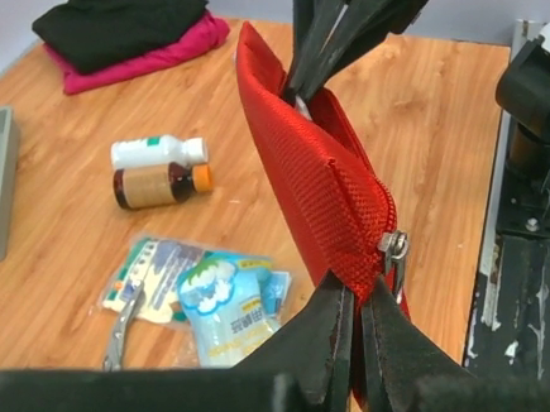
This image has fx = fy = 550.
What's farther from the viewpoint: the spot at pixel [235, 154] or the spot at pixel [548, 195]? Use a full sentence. Of the spot at pixel [235, 154] and the spot at pixel [548, 195], the one sitting further away is the spot at pixel [235, 154].
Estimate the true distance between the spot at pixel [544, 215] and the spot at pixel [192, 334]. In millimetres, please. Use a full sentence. The distance from the spot at pixel [544, 215] to the spot at pixel [192, 334] is 368 mm.
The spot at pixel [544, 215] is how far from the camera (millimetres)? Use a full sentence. From the viewpoint of this photo, the spot at pixel [544, 215] is 531 mm away.
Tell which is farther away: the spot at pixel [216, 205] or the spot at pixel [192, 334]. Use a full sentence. Of the spot at pixel [216, 205] and the spot at pixel [192, 334], the one sitting further away is the spot at pixel [216, 205].
